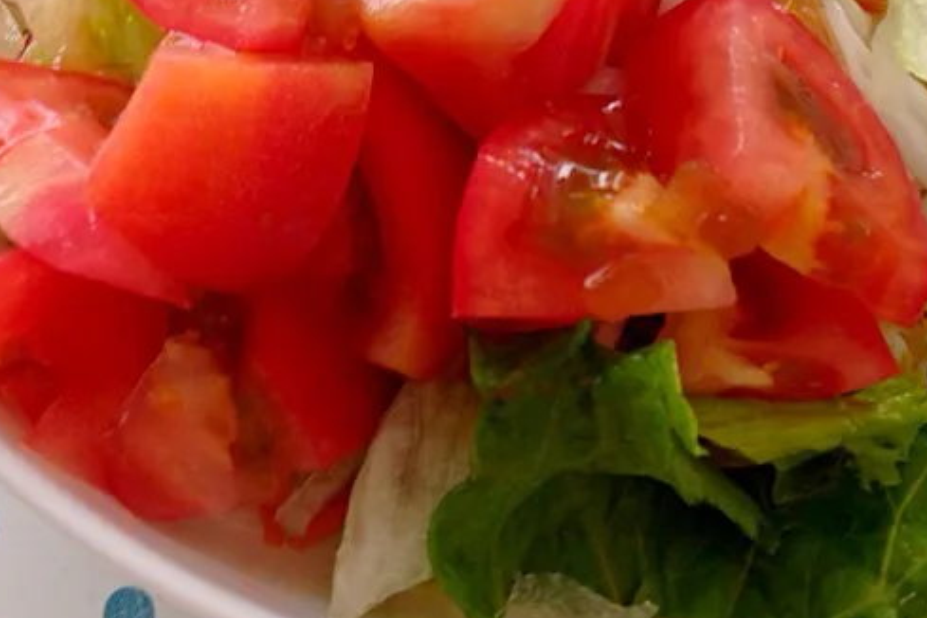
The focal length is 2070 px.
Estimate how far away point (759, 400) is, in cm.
25.8
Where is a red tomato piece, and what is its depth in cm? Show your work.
Location: (781, 146)
Endpoints: (664, 18), (926, 302)
Size in the image = √((926 − 664)² + (302 − 18)²) = 386 px
True size ≈ 4.7 cm
Distance from the camera = focal length × true size ÷ size in the image = 2070 × 4.7 ÷ 386 = 25.2 cm
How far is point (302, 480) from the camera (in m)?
0.26
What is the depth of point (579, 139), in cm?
25.2
